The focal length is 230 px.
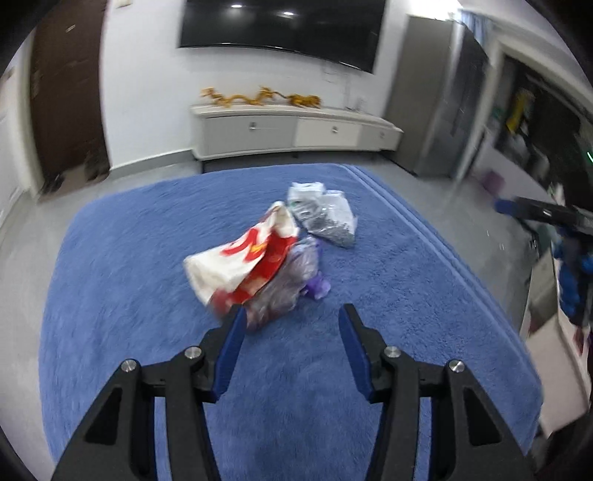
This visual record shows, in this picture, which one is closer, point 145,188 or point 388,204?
point 145,188

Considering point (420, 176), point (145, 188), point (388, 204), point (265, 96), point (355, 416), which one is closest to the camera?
point (355, 416)

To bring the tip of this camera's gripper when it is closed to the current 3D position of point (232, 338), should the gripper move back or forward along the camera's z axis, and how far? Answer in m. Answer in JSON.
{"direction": "back", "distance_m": 0.039}

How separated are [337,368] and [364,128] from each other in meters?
1.888

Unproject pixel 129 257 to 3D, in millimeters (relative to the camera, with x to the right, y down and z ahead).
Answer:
(-191, 9, 215)

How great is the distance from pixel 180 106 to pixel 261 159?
704 mm

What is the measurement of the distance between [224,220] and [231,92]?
1.391 m

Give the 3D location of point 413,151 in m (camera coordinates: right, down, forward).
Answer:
(1.144, -0.945, 1.814)

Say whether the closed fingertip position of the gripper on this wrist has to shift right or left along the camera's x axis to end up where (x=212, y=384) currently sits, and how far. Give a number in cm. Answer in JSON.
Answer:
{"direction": "left", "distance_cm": 2.7}

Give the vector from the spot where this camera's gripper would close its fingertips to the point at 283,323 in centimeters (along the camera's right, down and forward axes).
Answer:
(-0.9, 3.2, 6.7)

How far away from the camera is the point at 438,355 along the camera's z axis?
0.609 feet

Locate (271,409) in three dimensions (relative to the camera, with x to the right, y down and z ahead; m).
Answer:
(-0.017, 0.121, 0.141)

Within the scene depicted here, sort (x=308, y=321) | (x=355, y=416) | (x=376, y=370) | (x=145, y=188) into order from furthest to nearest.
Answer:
(x=145, y=188) > (x=308, y=321) > (x=355, y=416) > (x=376, y=370)

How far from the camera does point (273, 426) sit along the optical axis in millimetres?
131

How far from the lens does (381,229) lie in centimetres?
32.2

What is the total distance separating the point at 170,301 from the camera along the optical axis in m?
0.191

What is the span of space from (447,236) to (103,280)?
1640 millimetres

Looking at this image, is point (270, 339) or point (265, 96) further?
point (265, 96)

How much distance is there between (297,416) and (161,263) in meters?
0.201

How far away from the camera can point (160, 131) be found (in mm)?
1143

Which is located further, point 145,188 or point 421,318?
point 145,188

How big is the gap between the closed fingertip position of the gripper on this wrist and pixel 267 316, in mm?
64

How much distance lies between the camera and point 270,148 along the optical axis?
4.481 feet

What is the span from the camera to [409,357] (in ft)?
0.235

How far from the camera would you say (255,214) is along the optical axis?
0.989 ft

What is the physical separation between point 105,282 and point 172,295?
0.089 metres

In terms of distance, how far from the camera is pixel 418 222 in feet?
1.178
